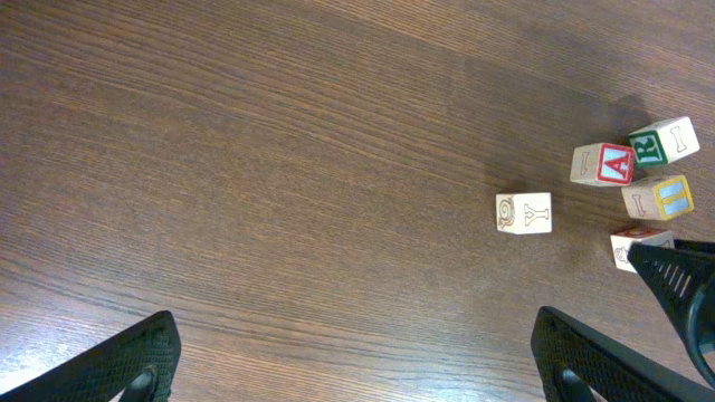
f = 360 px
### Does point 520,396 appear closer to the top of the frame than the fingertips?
No

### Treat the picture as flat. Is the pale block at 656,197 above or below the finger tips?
Above

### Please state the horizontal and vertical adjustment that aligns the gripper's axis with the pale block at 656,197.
Right: 0.237 meters / down: 0.050 meters

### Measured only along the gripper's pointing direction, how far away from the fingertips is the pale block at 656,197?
0.187 meters

